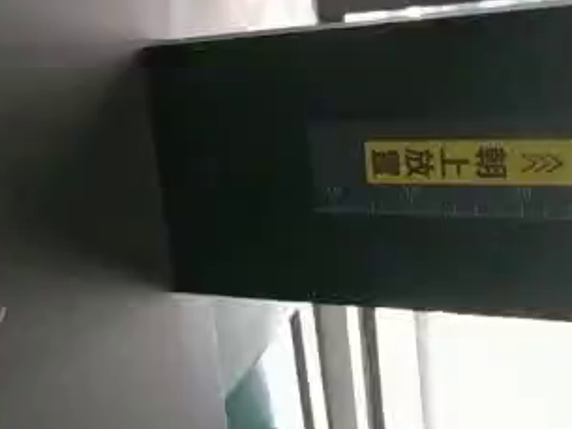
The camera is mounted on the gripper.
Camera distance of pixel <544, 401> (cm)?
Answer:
312 cm
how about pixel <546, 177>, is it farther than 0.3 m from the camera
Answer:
yes
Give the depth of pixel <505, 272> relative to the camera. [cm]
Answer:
42 cm
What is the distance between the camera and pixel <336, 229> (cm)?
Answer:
44 cm
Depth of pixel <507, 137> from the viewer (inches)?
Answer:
16 in
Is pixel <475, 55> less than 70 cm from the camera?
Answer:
yes
